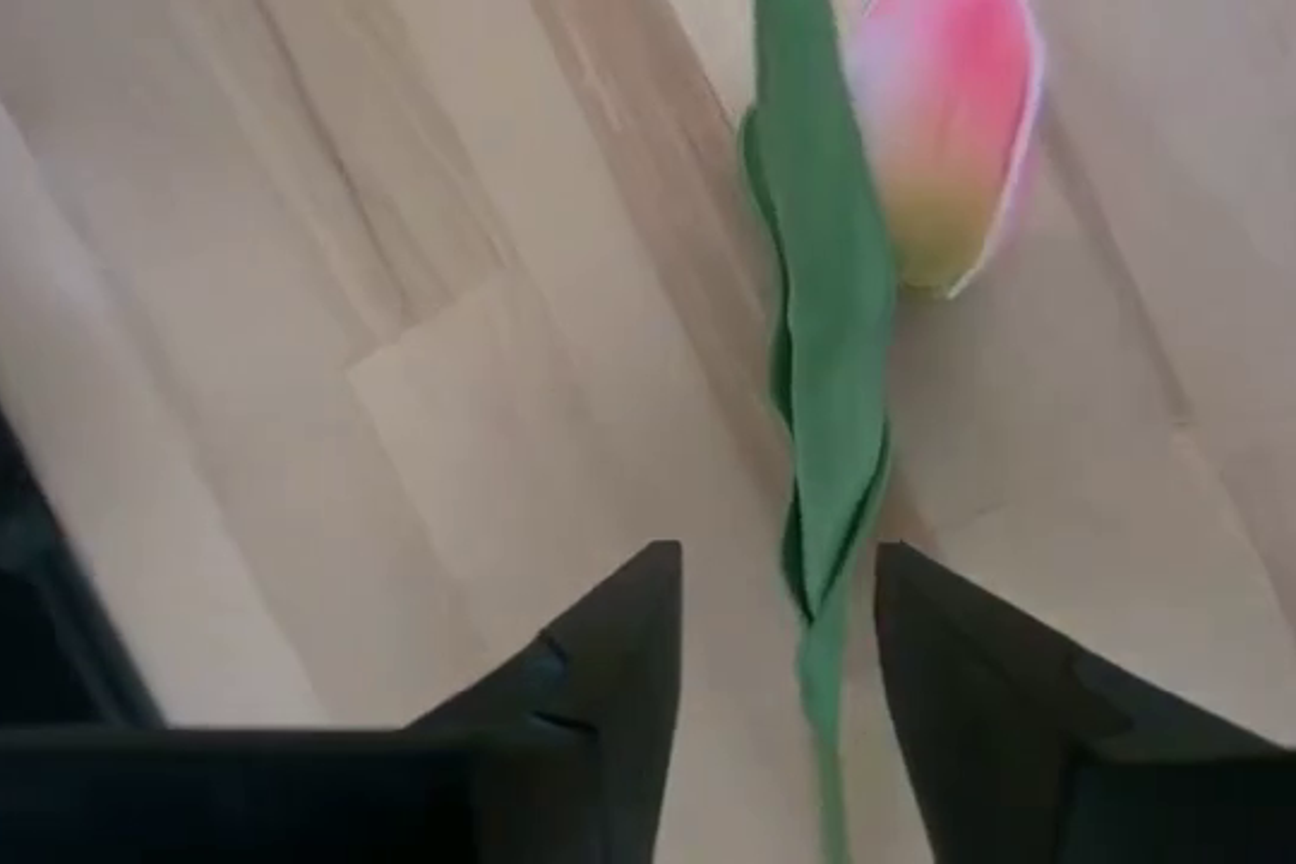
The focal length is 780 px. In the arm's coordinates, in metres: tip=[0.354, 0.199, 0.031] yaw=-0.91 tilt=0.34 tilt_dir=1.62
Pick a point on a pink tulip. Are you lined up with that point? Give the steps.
Pink tulip: at (949, 121)
Going straight down, the gripper lands at: (805, 537)
Gap right in the image ≈ 0.019 m
Gap up in the image ≈ 0.061 m
Image right, in the arm's axes = (cos(yaw), sin(yaw)) = (cos(-0.91), sin(-0.91)) = (0.614, -0.790)
Image up, in the arm's axes = (-sin(yaw), cos(yaw)) = (0.790, 0.614)
Move = gap right × image right + gap up × image up = 0.019 × (0.614, -0.790) + 0.061 × (0.790, 0.614) = (0.060, 0.022) m
Target = tip + move = (0.354, 0.199) + (0.060, 0.022) = (0.414, 0.221) m
Length of the move = √(0.060² + 0.022²) = 0.064 m
Lined up (within 0.02 m)? 0.064 ≥ 0.02, so no
